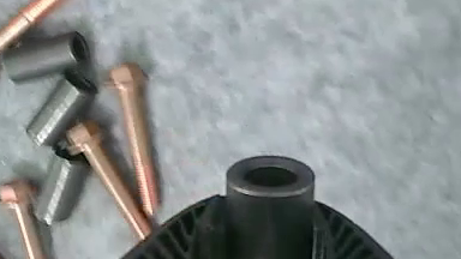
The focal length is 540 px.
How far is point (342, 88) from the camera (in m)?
0.25
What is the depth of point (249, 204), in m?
0.12
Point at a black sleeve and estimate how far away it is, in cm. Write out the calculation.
Location: (270, 252)
Edge pixels: (235, 246), (313, 246)
Span in the image = 313 - 235 = 78 px
True span ~ 1.8 cm
Depth = focal length * true span / span in the image = 540 * 1.8 / 78 = 12.5 cm
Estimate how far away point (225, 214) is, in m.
0.13
